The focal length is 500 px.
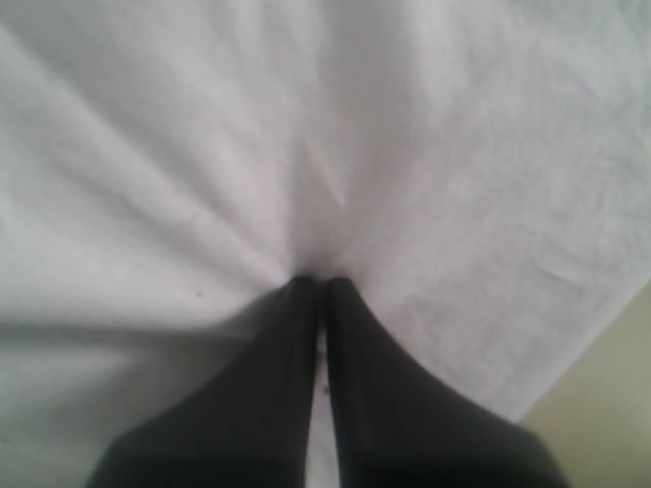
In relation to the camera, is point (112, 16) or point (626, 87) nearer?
point (112, 16)

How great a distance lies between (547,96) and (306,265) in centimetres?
7.6

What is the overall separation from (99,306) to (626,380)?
18.8 cm

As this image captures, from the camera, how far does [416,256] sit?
0.141m

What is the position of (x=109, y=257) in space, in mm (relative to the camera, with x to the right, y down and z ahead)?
(-47, 8, 110)

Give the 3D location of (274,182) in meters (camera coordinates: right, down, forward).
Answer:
(-0.012, -0.009, 0.118)

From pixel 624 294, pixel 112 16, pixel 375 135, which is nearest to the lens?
pixel 112 16

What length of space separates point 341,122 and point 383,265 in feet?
0.144

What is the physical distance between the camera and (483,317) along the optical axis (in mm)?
157

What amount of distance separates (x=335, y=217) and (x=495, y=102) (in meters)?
0.050

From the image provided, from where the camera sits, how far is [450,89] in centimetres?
12.1

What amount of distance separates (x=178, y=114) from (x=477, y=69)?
0.071 metres

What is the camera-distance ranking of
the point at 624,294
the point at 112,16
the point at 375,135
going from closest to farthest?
the point at 112,16 < the point at 375,135 < the point at 624,294

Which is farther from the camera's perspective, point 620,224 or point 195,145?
point 620,224

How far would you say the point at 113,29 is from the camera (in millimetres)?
92

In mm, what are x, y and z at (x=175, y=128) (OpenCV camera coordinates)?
(-30, -19, 103)

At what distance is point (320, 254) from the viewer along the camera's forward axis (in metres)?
0.131

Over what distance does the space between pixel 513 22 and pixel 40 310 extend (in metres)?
0.123

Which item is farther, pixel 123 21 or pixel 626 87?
pixel 626 87

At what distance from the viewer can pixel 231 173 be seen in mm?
112

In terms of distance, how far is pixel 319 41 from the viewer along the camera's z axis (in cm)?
10.7

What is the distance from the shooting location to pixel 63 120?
96 millimetres

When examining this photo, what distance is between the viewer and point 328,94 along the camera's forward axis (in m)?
0.113
